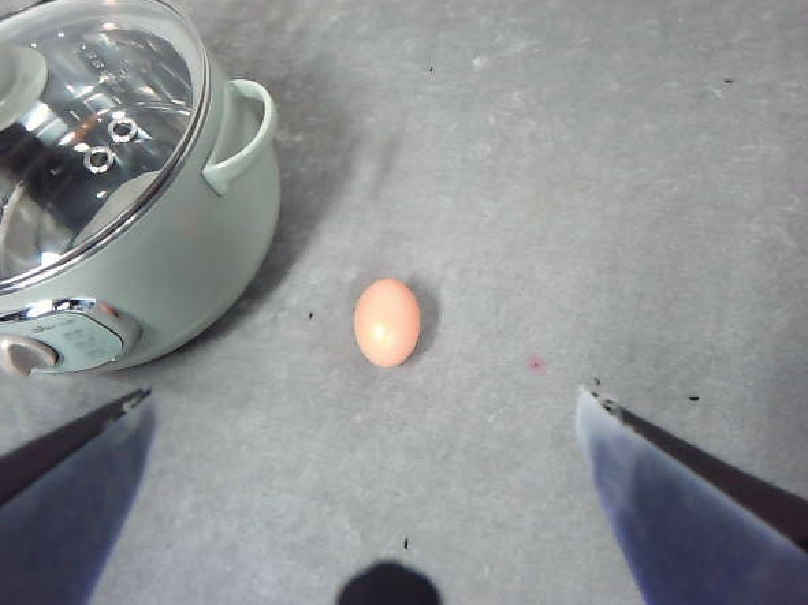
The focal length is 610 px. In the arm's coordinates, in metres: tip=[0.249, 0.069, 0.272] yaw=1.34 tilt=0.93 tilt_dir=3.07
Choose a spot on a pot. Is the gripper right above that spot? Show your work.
Pot: pixel (107, 193)
Going straight down, the gripper lands at: (472, 578)
Gap right in the picture ≈ -0.261 m
Gap up in the picture ≈ 0.271 m
Picture right, in the arm's axes = (cos(yaw), sin(yaw)) = (cos(1.34), sin(1.34)) = (0.229, 0.973)
Picture up, in the arm's axes = (-sin(yaw), cos(yaw)) = (-0.973, 0.229)
Move = gap right · picture right + gap up · picture up = -0.261 · (0.229, 0.973) + 0.271 · (-0.973, 0.229) = (-0.323, -0.192) m
New position = tip + move = (0.249, 0.069) + (-0.323, -0.192) = (-0.074, -0.123) m
Length of the move = √((-0.323)² + (-0.192)²) = 0.376 m
Lined up (within 0.02 m)? 0.376 ≥ 0.02, so no
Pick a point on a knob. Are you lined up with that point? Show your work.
Knob: pixel (19, 355)
Going straight down, the gripper lands at: (472, 578)
Gap right in the picture ≈ -0.248 m
Gap up in the picture ≈ 0.111 m
Picture right, in the arm's axes = (cos(yaw), sin(yaw)) = (cos(1.34), sin(1.34)) = (0.229, 0.973)
Picture up, in the arm's axes = (-sin(yaw), cos(yaw)) = (-0.973, 0.229)
Move = gap right · picture right + gap up · picture up = -0.248 · (0.229, 0.973) + 0.111 · (-0.973, 0.229) = (-0.165, -0.216) m
New position = tip + move = (0.249, 0.069) + (-0.165, -0.216) = (0.084, -0.147) m
Length of the move = √((-0.165)² + (-0.216)²) = 0.272 m
Lined up (within 0.02 m)? 0.272 ≥ 0.02, so no
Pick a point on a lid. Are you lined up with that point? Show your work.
Lid: pixel (77, 130)
Going straight down, the gripper lands at: (472, 578)
Gap right in the picture ≈ -0.260 m
Gap up in the picture ≈ 0.289 m
Picture right, in the arm's axes = (cos(yaw), sin(yaw)) = (cos(1.34), sin(1.34)) = (0.229, 0.973)
Picture up, in the arm's axes = (-sin(yaw), cos(yaw)) = (-0.973, 0.229)
Move = gap right · picture right + gap up · picture up = -0.260 · (0.229, 0.973) + 0.289 · (-0.973, 0.229) = (-0.341, -0.187) m
New position = tip + move = (0.249, 0.069) + (-0.341, -0.187) = (-0.092, -0.118) m
Length of the move = √((-0.341)² + (-0.187)²) = 0.389 m
Lined up (within 0.02 m)? 0.389 ≥ 0.02, so no
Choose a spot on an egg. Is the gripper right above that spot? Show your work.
Egg: pixel (387, 307)
Going straight down, the gripper lands at: (472, 578)
Gap right in the picture ≈ -0.039 m
Gap up in the picture ≈ 0.149 m
Picture right, in the arm's axes = (cos(yaw), sin(yaw)) = (cos(1.34), sin(1.34)) = (0.229, 0.973)
Picture up, in the arm's axes = (-sin(yaw), cos(yaw)) = (-0.973, 0.229)
Move = gap right · picture right + gap up · picture up = -0.039 · (0.229, 0.973) + 0.149 · (-0.973, 0.229) = (-0.154, -0.004) m
New position = tip + move = (0.249, 0.069) + (-0.154, -0.004) = (0.095, 0.065) m
Length of the move = √((-0.154)² + (-0.004)²) = 0.154 m
Lined up (within 0.02 m)? 0.154 ≥ 0.02, so no
